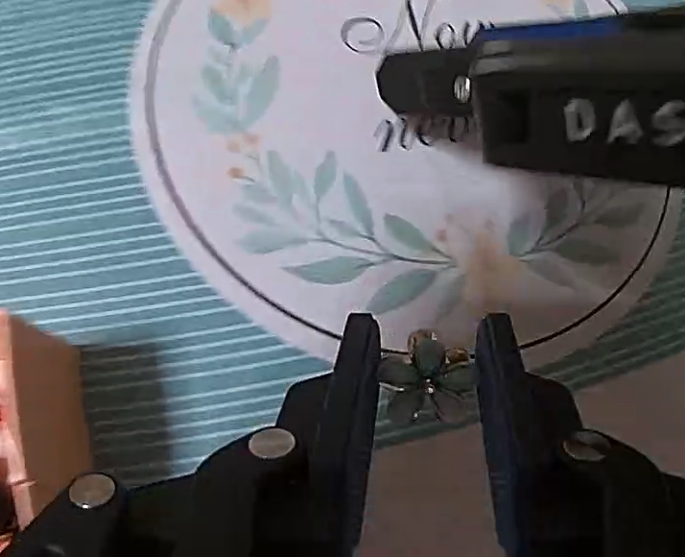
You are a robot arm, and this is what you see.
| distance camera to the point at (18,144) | 16.9 centimetres |
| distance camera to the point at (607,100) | 7.7 centimetres |
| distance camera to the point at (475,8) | 20.4 centimetres |
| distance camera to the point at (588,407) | 16.8 centimetres |
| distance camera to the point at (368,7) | 19.8 centimetres |
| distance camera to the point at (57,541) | 6.7 centimetres |
